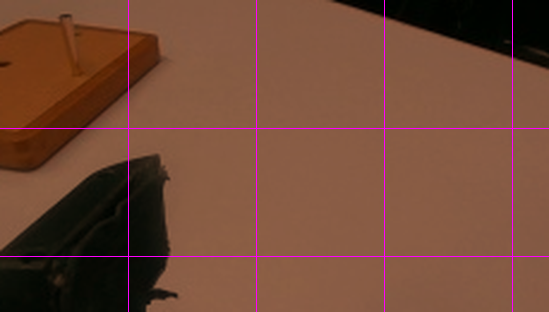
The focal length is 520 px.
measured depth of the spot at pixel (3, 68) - 37 cm
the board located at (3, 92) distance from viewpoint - 34 cm
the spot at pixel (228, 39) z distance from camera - 48 cm
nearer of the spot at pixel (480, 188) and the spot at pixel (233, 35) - the spot at pixel (480, 188)
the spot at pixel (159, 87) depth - 40 cm
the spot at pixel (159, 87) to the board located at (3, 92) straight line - 10 cm
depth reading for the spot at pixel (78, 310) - 7 cm
